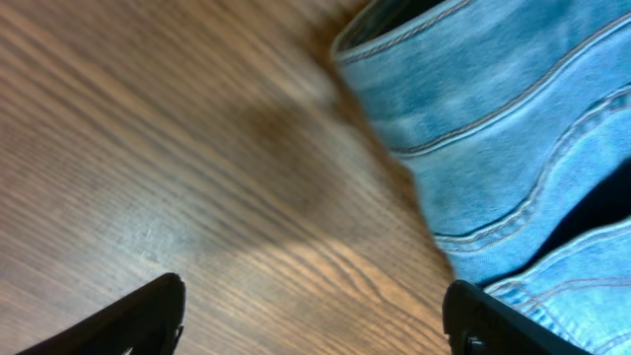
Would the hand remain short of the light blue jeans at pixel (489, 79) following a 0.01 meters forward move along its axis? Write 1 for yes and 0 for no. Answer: 1
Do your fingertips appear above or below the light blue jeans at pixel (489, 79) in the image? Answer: below
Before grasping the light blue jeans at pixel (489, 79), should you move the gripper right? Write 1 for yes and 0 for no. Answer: 1
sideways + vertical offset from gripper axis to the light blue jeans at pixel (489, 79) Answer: right by 0.050 meters, up by 0.058 meters
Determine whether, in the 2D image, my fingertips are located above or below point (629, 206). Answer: below
